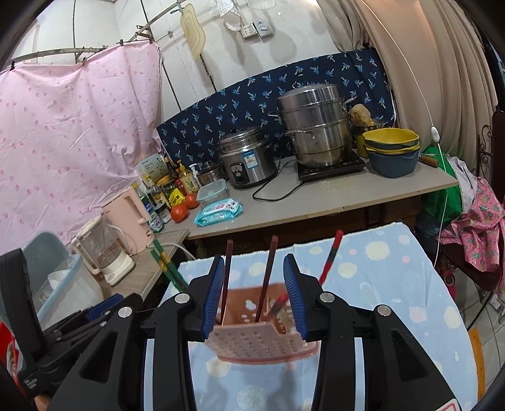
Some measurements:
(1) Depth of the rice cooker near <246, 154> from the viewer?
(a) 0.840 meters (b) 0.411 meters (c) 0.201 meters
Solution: a
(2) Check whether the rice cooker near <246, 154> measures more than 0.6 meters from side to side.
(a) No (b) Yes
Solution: a
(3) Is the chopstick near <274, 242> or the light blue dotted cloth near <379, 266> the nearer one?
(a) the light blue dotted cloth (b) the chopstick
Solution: b
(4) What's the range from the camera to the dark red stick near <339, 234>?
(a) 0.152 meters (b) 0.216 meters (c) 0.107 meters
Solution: b
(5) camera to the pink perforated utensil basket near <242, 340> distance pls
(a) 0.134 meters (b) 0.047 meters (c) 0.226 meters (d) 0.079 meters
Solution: c
